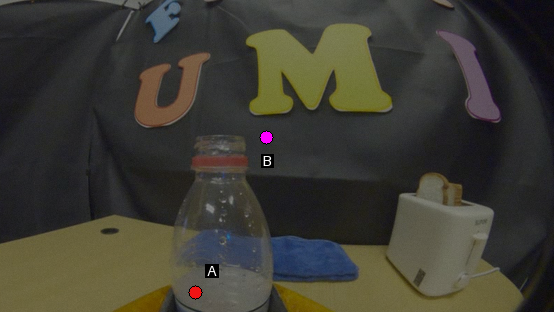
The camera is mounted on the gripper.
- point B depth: 21.9 inches
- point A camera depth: 3.3 inches
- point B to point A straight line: 19.3 inches
